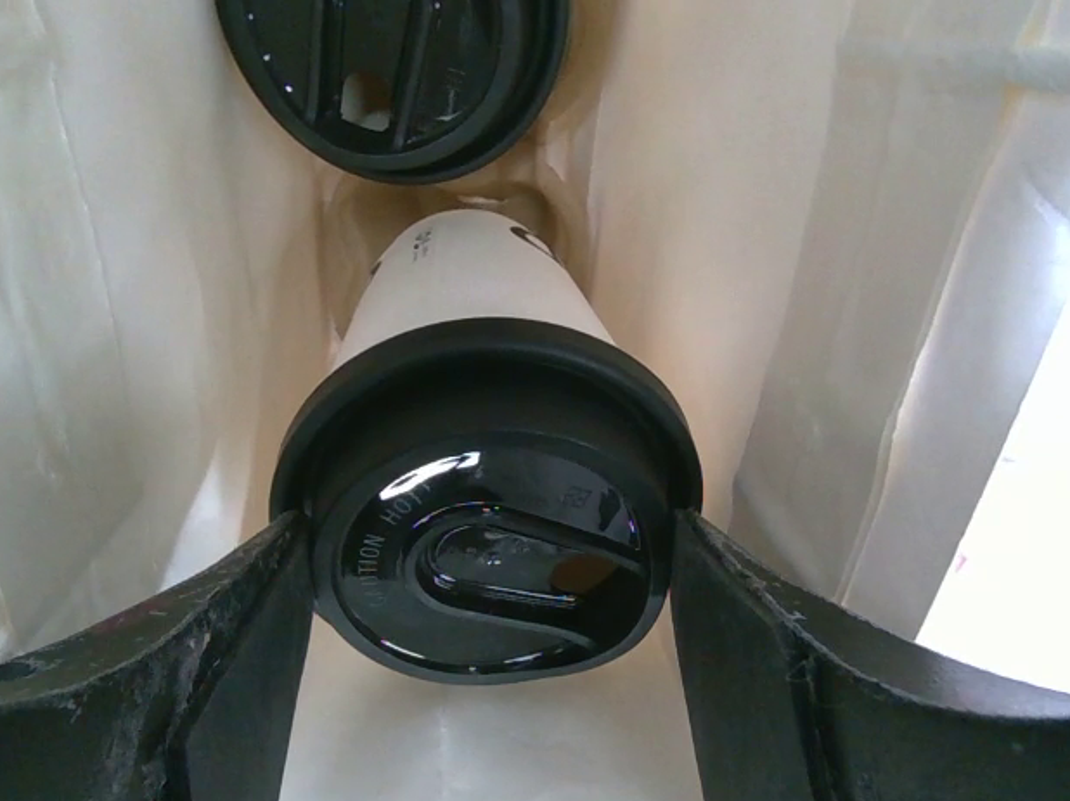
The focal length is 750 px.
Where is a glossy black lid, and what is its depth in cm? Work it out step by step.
Location: (380, 73)
Edges: (255, 91), (549, 91)
Apparent size = 549 − 255 = 294 px
Physical size ≈ 7.8 cm
Depth = focal length × physical size / apparent size = 750 × 7.8 / 294 = 19.9 cm
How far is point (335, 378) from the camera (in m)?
0.132
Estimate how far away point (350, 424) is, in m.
0.132
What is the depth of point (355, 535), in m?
0.133
